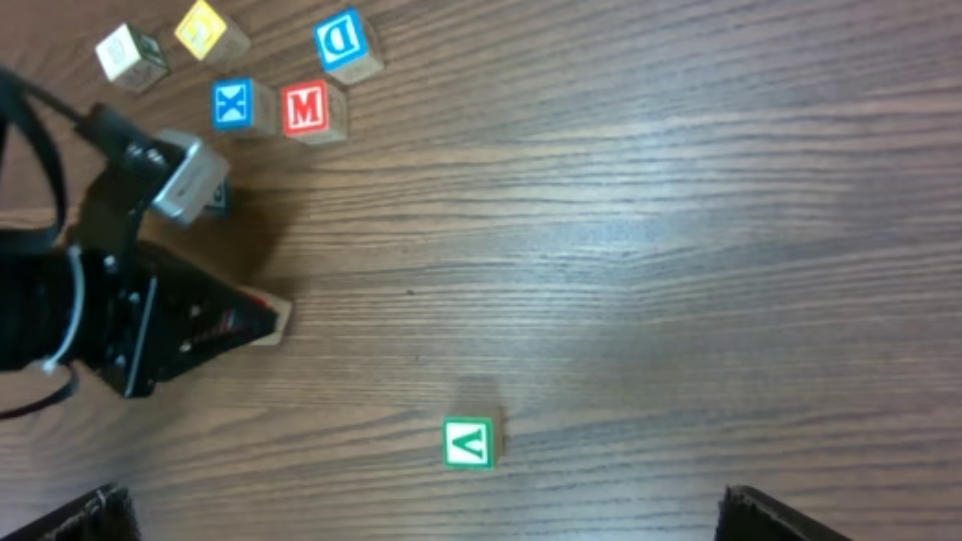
Which of the bird block seen at (130,54) or the pale wooden block seen at (311,98) would come nearer the other if slid leftward in the camera's view?
The pale wooden block
If a cloth is pulled across the picture starting from the right edge, which gets covered first: the pale wooden block seen at (311,98) or the bird block seen at (130,54)?
The pale wooden block
